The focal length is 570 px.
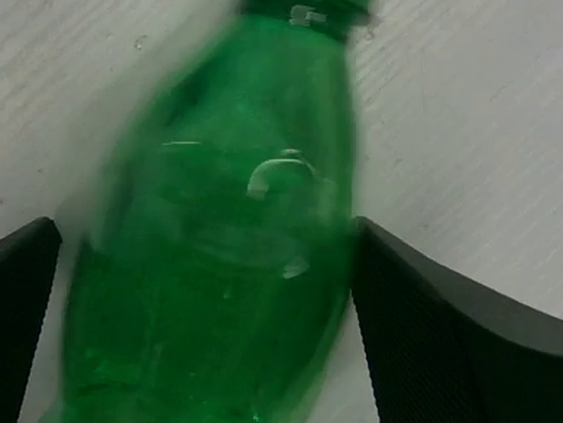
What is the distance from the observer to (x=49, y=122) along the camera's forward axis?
0.464ft

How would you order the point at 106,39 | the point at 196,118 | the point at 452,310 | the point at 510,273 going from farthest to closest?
the point at 510,273
the point at 106,39
the point at 196,118
the point at 452,310

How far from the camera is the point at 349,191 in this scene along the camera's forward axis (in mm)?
156

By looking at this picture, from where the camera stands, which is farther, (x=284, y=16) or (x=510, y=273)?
(x=510, y=273)

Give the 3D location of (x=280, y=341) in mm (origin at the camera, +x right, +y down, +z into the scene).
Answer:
(-1, 27, 123)

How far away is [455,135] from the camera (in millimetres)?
159

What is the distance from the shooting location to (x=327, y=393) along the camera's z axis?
0.175 meters

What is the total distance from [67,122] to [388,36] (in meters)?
0.087

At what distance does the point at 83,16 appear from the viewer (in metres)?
0.135

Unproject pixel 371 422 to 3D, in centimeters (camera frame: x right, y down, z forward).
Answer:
(2.7, 6.4, 18.1)

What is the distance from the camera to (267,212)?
0.111 meters

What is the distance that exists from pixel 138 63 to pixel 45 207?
1.83 inches

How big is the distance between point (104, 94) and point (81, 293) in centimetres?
5.1

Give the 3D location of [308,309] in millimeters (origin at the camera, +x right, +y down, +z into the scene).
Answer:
(6, 21, 128)

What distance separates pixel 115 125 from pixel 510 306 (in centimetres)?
10.1

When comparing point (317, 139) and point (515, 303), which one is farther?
point (317, 139)

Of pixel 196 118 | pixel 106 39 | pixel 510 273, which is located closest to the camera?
pixel 196 118

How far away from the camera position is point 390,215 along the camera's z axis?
16.3 centimetres

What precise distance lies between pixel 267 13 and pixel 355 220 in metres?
0.063

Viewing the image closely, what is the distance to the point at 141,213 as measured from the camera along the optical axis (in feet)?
0.368

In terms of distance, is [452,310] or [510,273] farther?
[510,273]

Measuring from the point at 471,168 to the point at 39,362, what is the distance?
134 millimetres

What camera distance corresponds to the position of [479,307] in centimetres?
9.2
